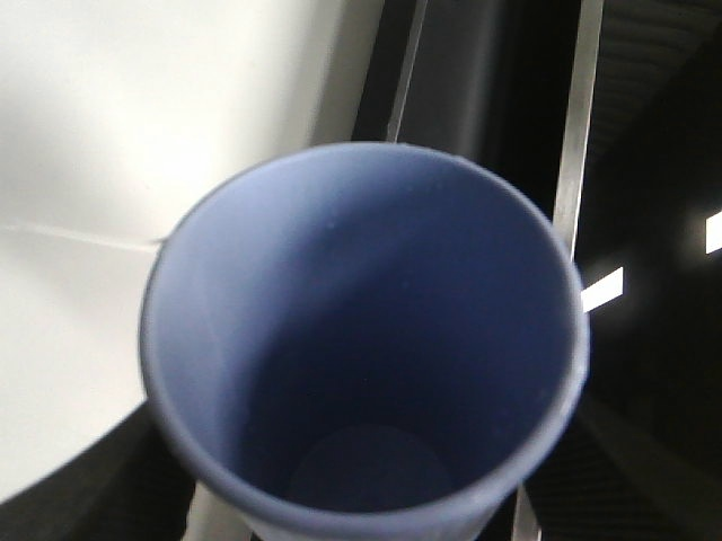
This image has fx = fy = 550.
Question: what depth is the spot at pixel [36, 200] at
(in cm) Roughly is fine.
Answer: The camera is 34 cm from the spot at pixel [36, 200].

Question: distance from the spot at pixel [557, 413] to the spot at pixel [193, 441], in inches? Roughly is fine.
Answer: Straight line: 2 in.

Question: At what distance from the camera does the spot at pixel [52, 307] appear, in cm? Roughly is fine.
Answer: Approximately 33 cm.

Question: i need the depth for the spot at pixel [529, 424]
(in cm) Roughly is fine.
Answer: 10 cm or so.

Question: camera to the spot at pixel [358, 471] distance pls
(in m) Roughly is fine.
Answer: Somewhere near 0.17 m.

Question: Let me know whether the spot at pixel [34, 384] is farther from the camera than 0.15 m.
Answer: yep

